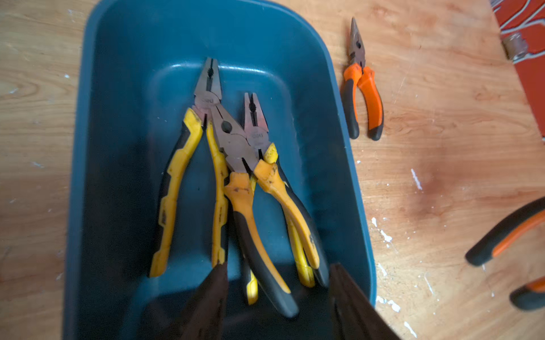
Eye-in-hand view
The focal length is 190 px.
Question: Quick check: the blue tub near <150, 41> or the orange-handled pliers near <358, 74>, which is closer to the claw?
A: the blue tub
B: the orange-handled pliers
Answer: A

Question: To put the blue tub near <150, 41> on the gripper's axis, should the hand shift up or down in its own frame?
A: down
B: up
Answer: B

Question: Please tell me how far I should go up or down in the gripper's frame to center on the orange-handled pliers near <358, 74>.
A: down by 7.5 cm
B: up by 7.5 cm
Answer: B

